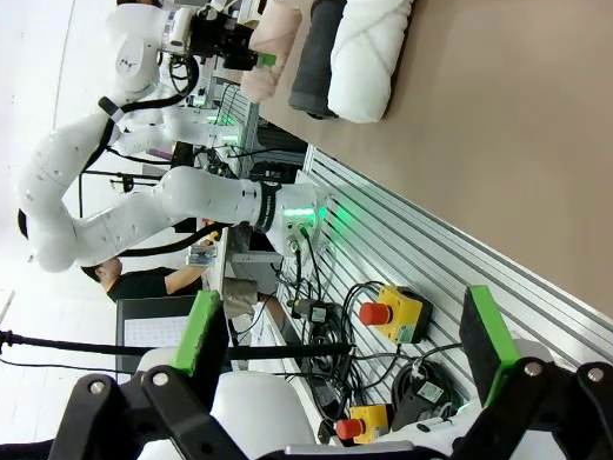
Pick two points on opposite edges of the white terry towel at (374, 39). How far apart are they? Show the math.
True size: about 8.3 cm
Endpoints: (338, 31), (401, 46)
Size in pixels = sqrt((401 - 338)^2 + (46 - 31)^2) = 65 px
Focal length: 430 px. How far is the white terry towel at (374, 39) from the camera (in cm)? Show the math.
Distance = focal length * true size / size in pixels = 430 * 8.3 / 65 = 54.9 cm
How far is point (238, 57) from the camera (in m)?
0.77
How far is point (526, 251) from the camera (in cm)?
34.0
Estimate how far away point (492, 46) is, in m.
0.40
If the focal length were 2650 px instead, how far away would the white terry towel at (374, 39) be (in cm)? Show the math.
Distance = focal length * true size / size in pixels = 2650 * 8.3 / 65 = 338.4 cm
